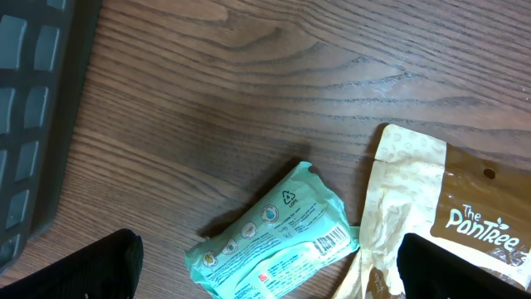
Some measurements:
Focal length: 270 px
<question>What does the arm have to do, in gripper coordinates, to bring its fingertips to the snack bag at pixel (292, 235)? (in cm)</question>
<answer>Right by 1.9cm; down by 6.7cm; forward by 7.5cm</answer>
